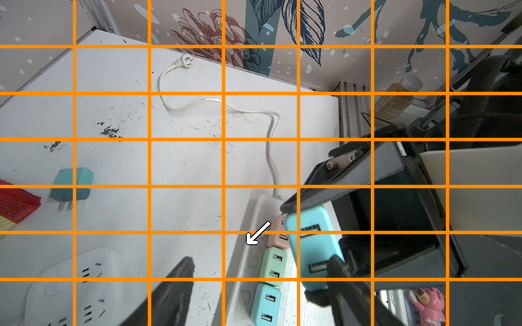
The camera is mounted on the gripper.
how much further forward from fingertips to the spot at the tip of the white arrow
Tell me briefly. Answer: About 14.0 centimetres.
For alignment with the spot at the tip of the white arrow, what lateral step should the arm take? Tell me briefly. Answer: I'd say 1.6 centimetres left.
